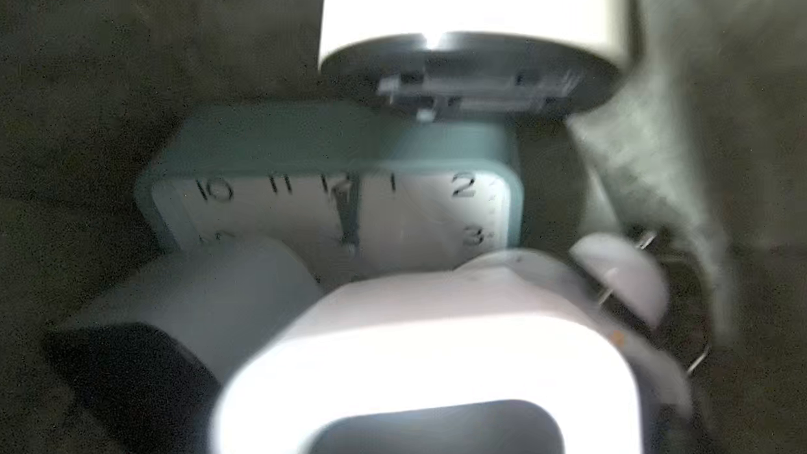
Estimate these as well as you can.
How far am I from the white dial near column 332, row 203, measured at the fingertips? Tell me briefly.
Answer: Distance is 99 mm.
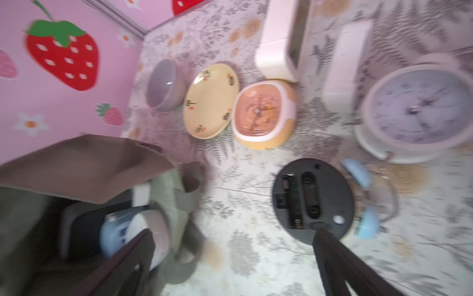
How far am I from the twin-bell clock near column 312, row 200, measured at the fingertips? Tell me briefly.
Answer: Distance is 118 mm.
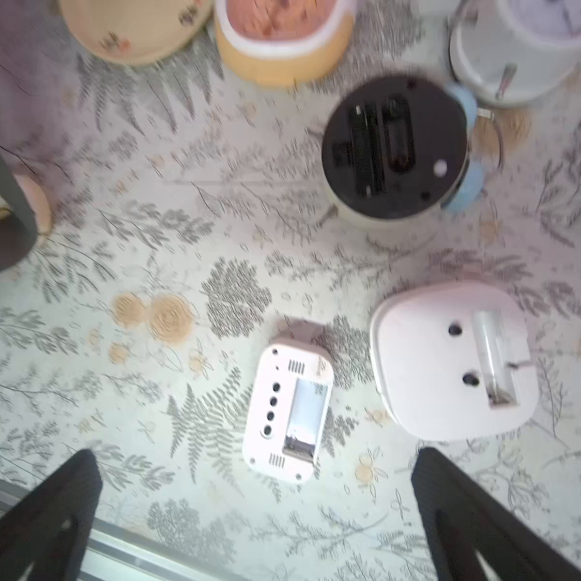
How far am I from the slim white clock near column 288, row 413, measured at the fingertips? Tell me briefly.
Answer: Distance is 147 mm.
